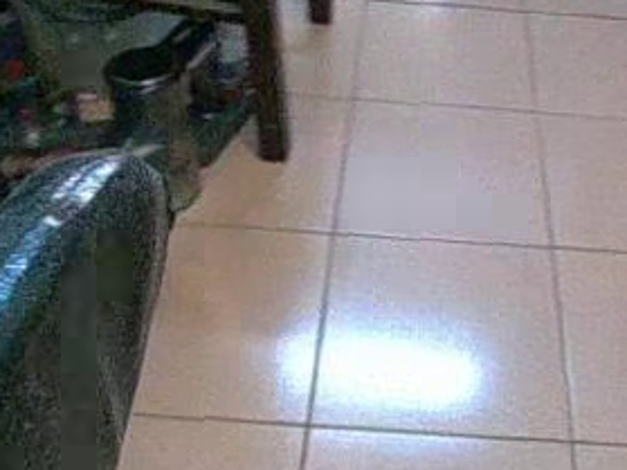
Which sits closer to the camera, the spot at pixel x=52, y=201 or the spot at pixel x=578, y=293, in this frame?
A: the spot at pixel x=52, y=201
B: the spot at pixel x=578, y=293
=> A: the spot at pixel x=52, y=201
distance from camera to the spot at pixel x=329, y=331?
A: 0.54 metres
B: 1.97 metres
C: 1.03 metres
=> C: 1.03 metres
How far from the camera would you say the spot at pixel x=158, y=138 is?
A: 0.72 metres
B: 1.09 metres
=> B: 1.09 metres
Estimate the camera's range to the spot at pixel x=185, y=73.
A: 0.73 metres
B: 1.08 metres
C: 0.50 metres
=> B: 1.08 metres
Is the spot at pixel x=317, y=239 more than 1.5 metres from where the picture was taken?
A: Yes
B: No
=> B: No
